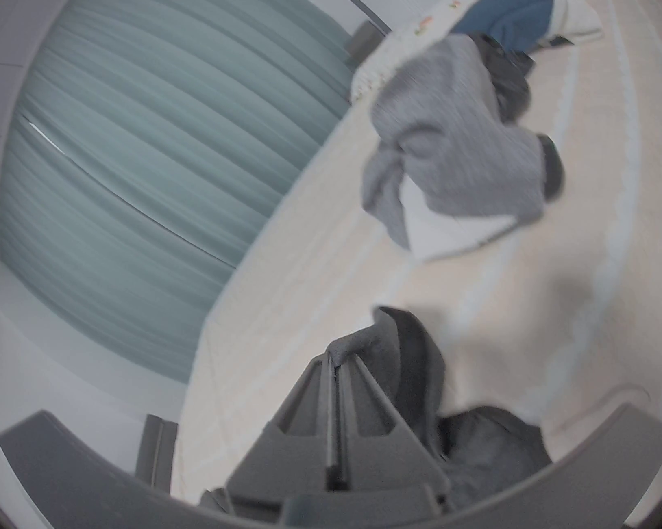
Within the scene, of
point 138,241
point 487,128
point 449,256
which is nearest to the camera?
point 487,128

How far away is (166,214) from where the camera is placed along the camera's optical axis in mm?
1098

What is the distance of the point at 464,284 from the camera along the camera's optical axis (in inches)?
5.85

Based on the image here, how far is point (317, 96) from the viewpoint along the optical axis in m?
1.036

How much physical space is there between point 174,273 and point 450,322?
1654 mm

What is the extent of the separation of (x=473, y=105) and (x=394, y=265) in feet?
0.528

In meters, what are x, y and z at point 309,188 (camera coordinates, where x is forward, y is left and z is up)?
(0.655, 0.070, 0.247)

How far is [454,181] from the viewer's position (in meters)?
0.113

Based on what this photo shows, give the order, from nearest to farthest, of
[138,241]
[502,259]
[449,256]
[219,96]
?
1. [502,259]
2. [449,256]
3. [219,96]
4. [138,241]

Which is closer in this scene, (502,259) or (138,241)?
(502,259)

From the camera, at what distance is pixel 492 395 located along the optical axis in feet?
0.322

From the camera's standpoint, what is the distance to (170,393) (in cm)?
164.9

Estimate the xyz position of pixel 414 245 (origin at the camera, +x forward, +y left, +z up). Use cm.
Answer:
(17.8, -7.4, 1.6)

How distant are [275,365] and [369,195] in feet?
0.932

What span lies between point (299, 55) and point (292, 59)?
58 mm

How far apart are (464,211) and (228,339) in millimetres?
661

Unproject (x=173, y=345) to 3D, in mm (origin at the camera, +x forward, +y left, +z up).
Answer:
(1573, 1407, -754)

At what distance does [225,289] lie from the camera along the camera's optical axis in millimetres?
1081

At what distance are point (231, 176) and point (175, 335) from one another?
4.717 ft

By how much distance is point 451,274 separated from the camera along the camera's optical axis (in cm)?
16.1

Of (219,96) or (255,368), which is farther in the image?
(219,96)

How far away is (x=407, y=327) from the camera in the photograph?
0.130 meters

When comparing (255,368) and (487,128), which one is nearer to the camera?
(487,128)
